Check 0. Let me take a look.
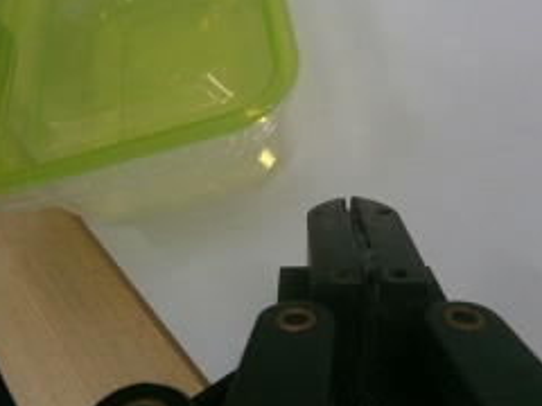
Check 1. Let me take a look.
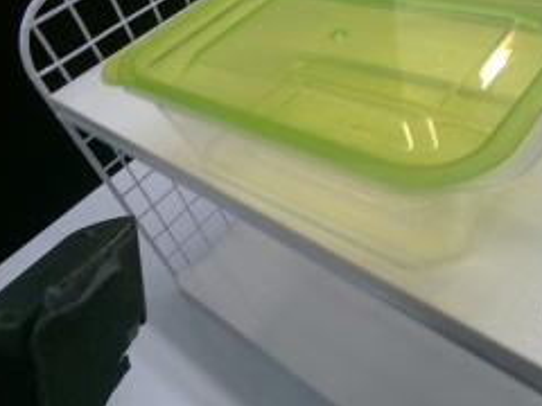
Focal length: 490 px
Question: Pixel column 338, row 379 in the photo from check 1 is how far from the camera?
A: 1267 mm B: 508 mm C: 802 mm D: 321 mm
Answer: D: 321 mm

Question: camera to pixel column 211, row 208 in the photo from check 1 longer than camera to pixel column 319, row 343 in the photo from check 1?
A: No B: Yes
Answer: B: Yes

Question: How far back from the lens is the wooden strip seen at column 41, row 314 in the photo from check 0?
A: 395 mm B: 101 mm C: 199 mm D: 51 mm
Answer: C: 199 mm

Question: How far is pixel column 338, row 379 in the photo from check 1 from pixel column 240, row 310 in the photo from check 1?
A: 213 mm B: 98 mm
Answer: B: 98 mm

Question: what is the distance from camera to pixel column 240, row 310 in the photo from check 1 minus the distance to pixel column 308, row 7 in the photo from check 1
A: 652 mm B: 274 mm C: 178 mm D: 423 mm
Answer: C: 178 mm

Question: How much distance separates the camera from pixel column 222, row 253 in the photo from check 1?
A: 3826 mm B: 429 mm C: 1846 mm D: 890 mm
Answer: B: 429 mm

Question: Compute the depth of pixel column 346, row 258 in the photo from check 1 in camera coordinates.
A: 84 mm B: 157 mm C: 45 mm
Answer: B: 157 mm

